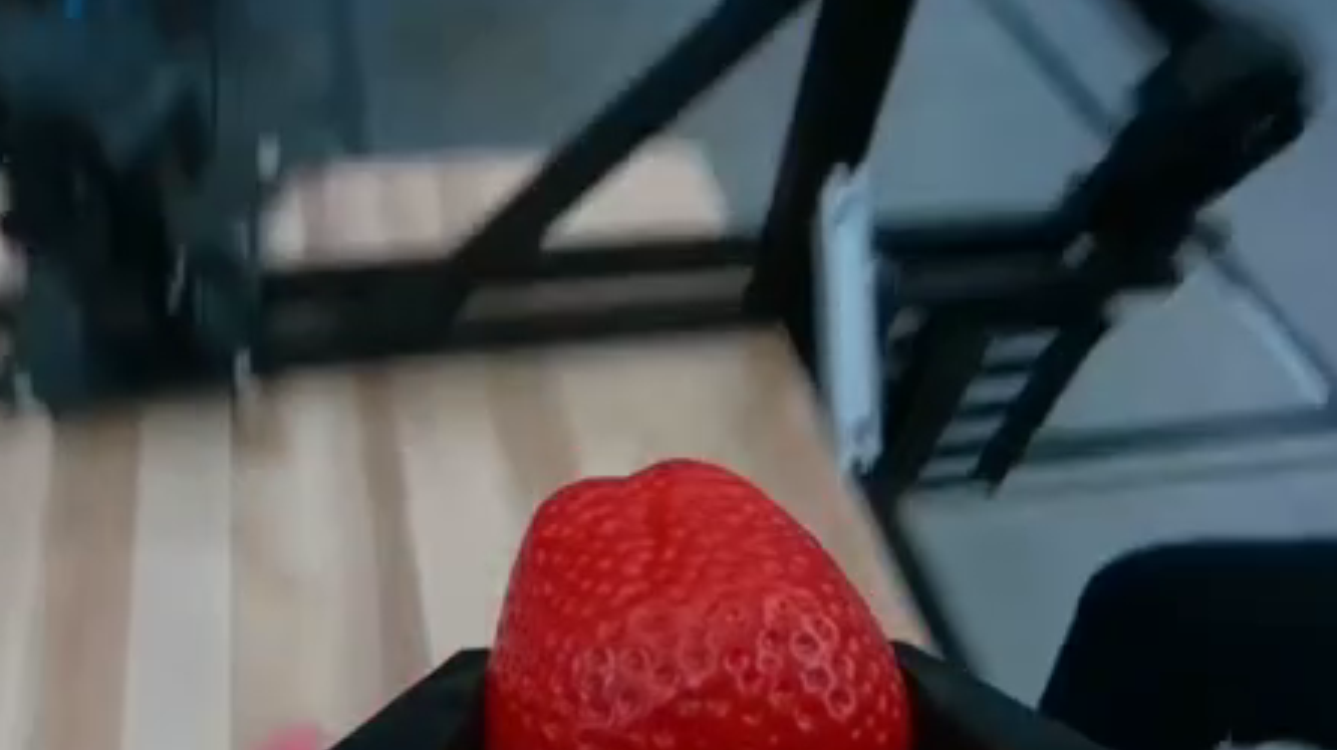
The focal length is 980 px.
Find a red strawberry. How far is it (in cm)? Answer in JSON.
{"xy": [697, 706], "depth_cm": 8.4}
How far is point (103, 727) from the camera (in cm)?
40.9
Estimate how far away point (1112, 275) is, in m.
0.62
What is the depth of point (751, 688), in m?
0.09
